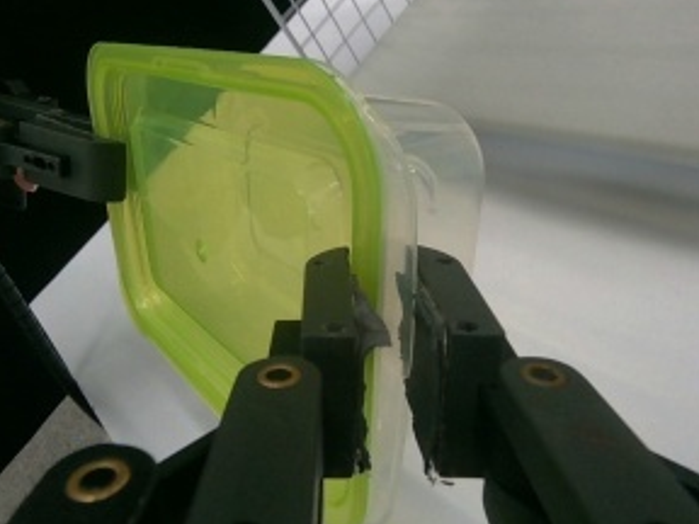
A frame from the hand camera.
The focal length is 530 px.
* **translucent lime-green lid (x, y):** (246, 236)
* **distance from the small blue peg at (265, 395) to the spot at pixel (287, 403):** not found
